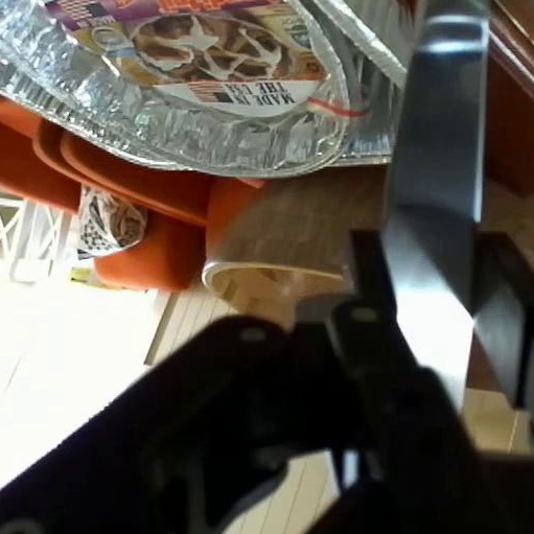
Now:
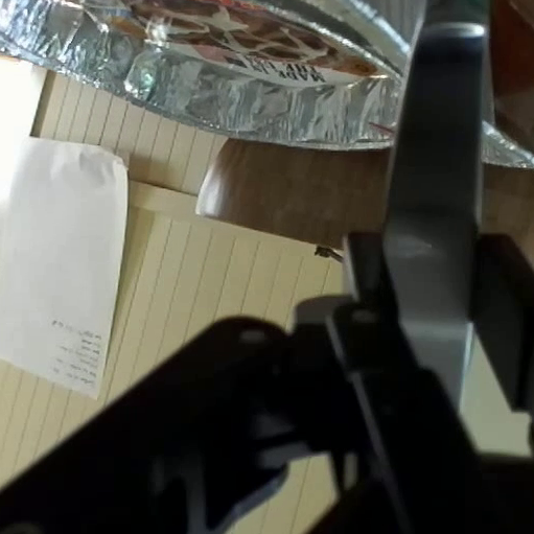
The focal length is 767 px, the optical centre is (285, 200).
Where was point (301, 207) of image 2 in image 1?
[280, 235]
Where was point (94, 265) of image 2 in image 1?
hidden
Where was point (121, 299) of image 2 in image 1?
out of view
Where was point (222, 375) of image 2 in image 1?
on the gripper
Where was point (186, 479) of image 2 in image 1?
on the gripper
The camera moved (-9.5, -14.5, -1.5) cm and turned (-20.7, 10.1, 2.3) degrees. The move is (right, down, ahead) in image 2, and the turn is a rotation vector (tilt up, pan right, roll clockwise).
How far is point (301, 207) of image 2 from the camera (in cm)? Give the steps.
In image 1: (280, 235)
Lens distortion: small
With the camera's turn undone = (280, 235) rotated by (20.7, -10.1, -2.3) degrees = (134, -50)
Disparity in y = -50 - 207 = -257 px
Pixels from centre = -50 - 200 = -250 px
Depth = (focal length × move down - pixels from centre × move ahead) / disparity = (767 × (-14.5) - (-250) × (-1.5)) / (-257) = (-11121.5 - 375) / (-257) = -11496.5 / (-257) = 44.7 cm
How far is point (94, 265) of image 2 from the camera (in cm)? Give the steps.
In image 1: hidden, so can't triangulate
Depth ≈ 232.5 cm
